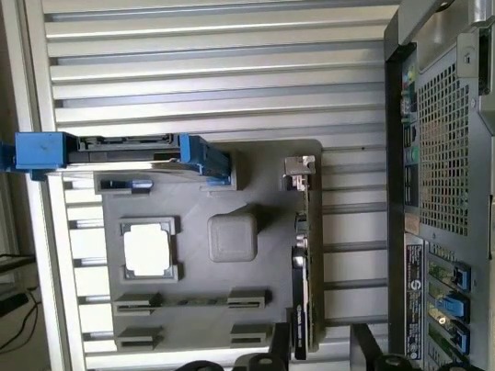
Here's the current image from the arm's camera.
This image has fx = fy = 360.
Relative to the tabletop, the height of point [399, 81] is 2 centimetres.
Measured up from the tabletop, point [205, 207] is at 0 centimetres.
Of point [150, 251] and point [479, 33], point [479, 33] is higher.
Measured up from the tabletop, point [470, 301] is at 15 centimetres.
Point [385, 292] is 0 centimetres above the tabletop.
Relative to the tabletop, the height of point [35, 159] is 17 centimetres.
